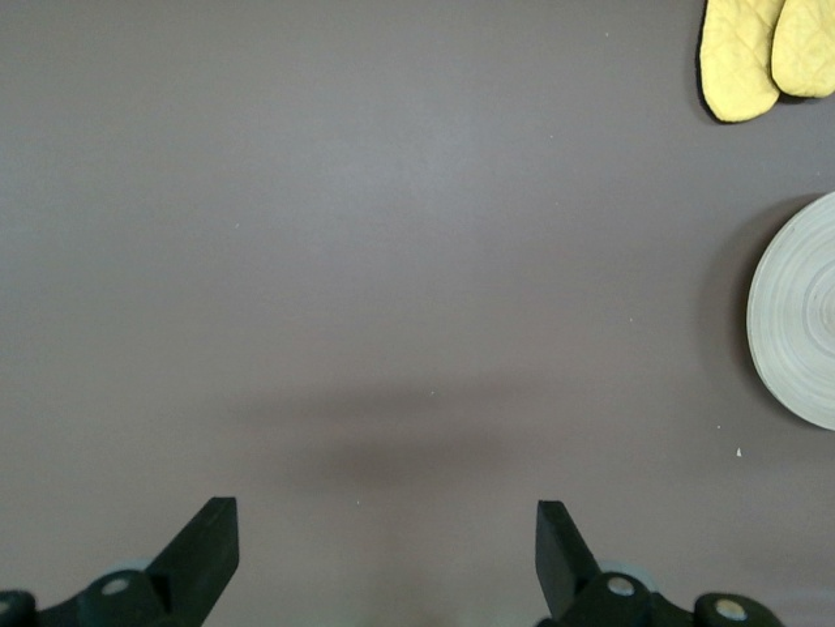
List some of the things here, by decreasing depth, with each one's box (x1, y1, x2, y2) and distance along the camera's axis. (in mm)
- white round plate: [748, 193, 835, 430]; 589 mm
- yellow oven mitt: [699, 0, 784, 121]; 557 mm

